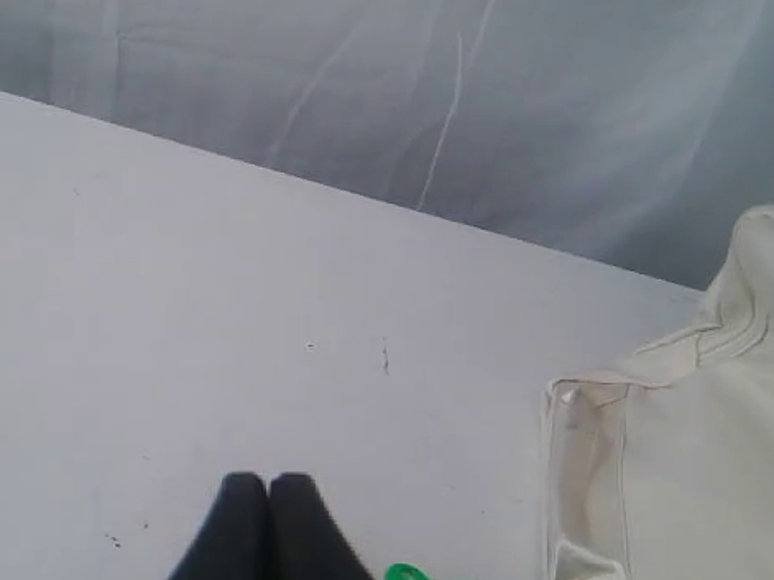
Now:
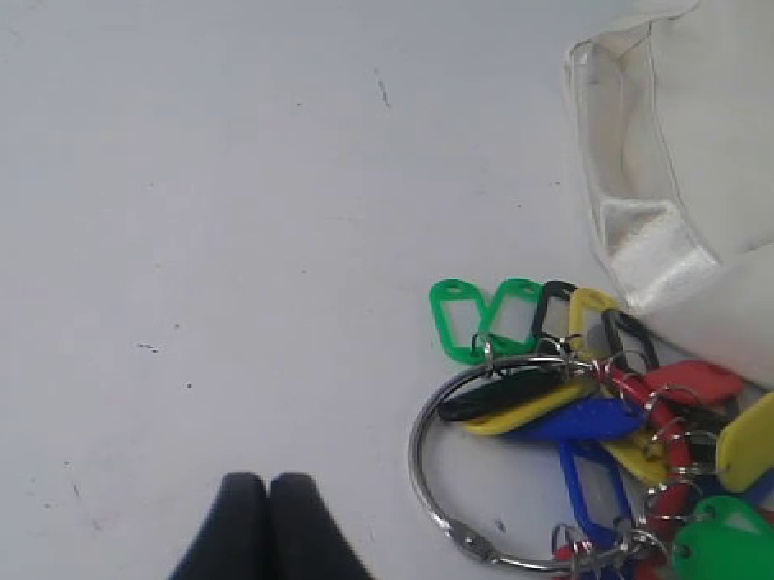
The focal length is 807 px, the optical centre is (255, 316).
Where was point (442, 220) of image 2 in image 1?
[411, 503]
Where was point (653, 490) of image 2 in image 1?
out of view
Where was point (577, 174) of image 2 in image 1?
[538, 500]
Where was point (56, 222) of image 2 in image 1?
[62, 384]
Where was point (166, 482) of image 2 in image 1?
out of view
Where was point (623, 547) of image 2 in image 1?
out of view
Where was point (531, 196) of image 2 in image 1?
[494, 506]
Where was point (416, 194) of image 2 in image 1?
[393, 469]
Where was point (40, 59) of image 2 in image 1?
[91, 226]
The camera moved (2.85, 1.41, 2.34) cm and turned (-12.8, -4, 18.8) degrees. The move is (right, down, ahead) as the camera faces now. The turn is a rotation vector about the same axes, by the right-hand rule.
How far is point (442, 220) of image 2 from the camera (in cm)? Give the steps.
Same point in image 1: (411, 503)
Lens distortion: small
Corrected for the turn = (411, 503) rotated by (12.8, 4, -18.8) degrees = (489, 255)
Disparity in x = 489 - 442 = 47 px
Pixels from centre = 489 - 255 = 234 px
Depth = (focal length * move right - pixels from centre * move ahead) / disparity = (807 * 2.85 - 234 * 2.34) / 47 = (2299.95 - 547.56) / 47 = 1752.39 / 47 = 37.3 cm
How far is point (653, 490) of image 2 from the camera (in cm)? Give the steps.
Same point in image 1: out of view, so can't triangulate
Depth ≈ 25.4 cm
